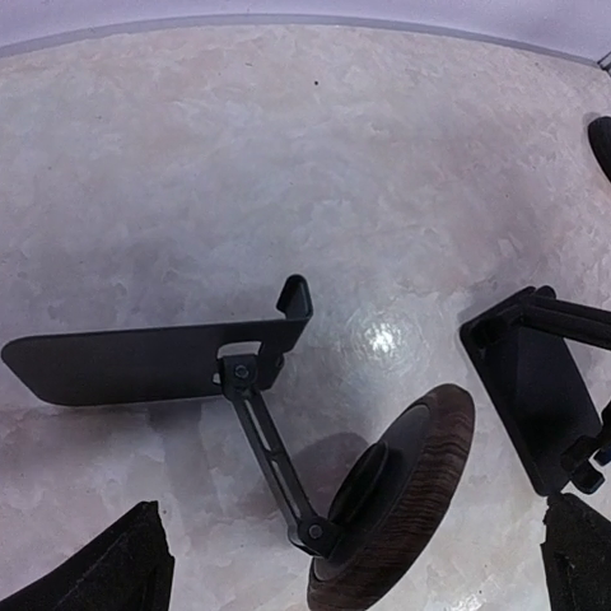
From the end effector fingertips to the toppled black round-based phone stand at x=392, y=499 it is 2.5cm.
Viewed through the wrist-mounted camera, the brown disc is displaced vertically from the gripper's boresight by 2.7cm down.
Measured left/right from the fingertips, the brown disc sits 0.2cm to the left.
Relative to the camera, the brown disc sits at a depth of 10.7cm.
